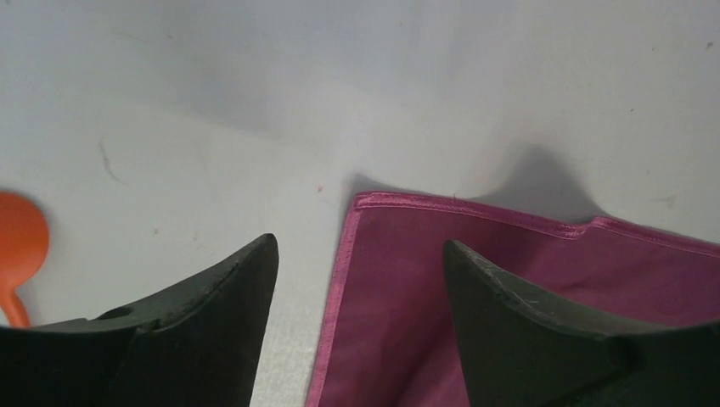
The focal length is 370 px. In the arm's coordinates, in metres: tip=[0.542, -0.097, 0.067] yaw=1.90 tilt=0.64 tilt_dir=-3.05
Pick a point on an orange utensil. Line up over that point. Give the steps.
Orange utensil: at (23, 225)
Spot straight below the gripper: (343, 215)
Gap right in the image ≈ -0.151 m
Gap up in the image ≈ 0.004 m
Image right, in the arm's axes = (cos(yaw), sin(yaw)) = (cos(1.90), sin(1.90)) = (-0.323, 0.946)
Image up, in the arm's axes = (-sin(yaw), cos(yaw)) = (-0.946, -0.323)
Move = gap right × image right + gap up × image up = -0.151 × (-0.323, 0.946) + 0.004 × (-0.946, -0.323) = (0.045, -0.144) m
Target = tip + move = (0.542, -0.097) + (0.045, -0.144) = (0.587, -0.241) m
Distance to move = √(0.045² + (-0.144)²) = 0.151 m
Lined up before the move (within 0.02 m)? 0.151 ≥ 0.02, so no
